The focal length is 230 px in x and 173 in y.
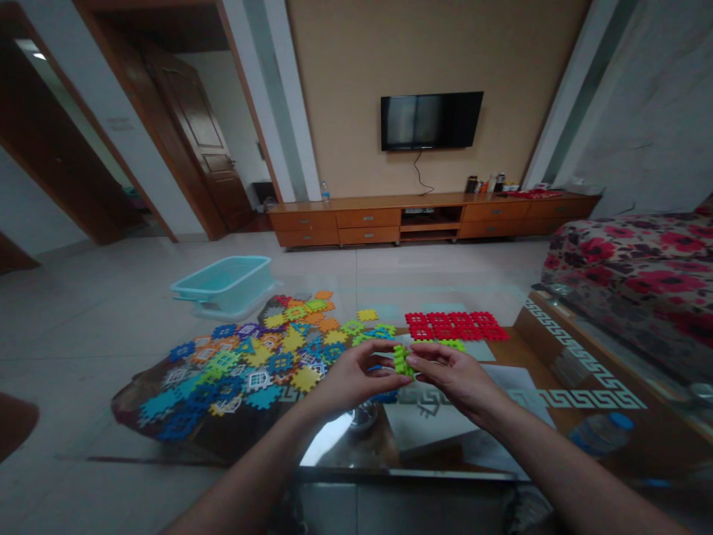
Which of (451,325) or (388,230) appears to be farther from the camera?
(388,230)

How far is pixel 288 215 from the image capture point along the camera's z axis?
6.122ft

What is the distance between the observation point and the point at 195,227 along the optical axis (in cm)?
255.9

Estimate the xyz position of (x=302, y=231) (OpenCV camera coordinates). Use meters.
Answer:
(-0.446, -0.397, 1.911)

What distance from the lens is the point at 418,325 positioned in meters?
0.576

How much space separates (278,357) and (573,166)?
263.3 cm

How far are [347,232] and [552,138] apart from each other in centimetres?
183.8

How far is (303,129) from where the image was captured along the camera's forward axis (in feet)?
5.652

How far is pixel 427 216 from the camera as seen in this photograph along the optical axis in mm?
2246

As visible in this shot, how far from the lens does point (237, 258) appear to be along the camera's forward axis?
81.0cm

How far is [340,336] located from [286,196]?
6.428 feet

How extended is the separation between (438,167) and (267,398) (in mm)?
2257

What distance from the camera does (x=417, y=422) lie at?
1.767 ft

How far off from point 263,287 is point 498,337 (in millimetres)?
679

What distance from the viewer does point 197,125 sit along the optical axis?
2.196 metres

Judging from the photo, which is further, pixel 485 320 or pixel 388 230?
pixel 388 230

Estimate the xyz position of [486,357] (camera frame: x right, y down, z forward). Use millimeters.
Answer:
(280, 255, 489)

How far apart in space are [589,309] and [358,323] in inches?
43.28

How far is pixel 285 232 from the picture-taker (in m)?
1.953

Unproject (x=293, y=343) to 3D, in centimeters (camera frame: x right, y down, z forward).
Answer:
(-14.9, 23.6, 55.0)

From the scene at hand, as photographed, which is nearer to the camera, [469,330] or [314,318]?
[469,330]
